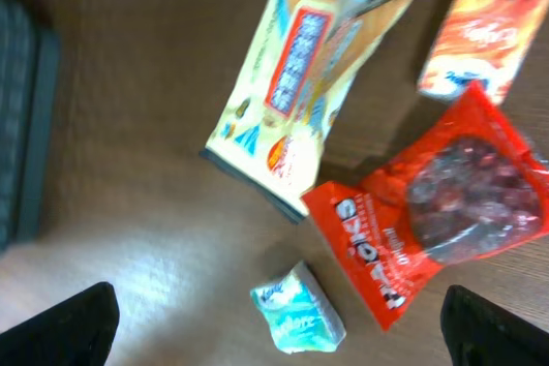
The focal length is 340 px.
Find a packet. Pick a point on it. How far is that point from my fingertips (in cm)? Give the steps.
Where the fingertips would meet: pixel (277, 301), depth: about 9.5 cm
Packet: pixel (468, 195), depth: about 21.9 cm
Forward = object depth - fingertip depth = 21.9 - 9.5 = 12.4 cm
Right of the fingertips: about 12.5 cm
Down from the fingertips: about -2.3 cm
Straight-line distance = sqrt(forward^2 + right^2 + down^2) = sqrt(12.4^2 + 12.5^2 + (-2.3)^2) = 17.8 cm
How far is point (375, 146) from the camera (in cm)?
27.9
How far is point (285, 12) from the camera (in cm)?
28.1
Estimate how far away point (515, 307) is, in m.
0.234
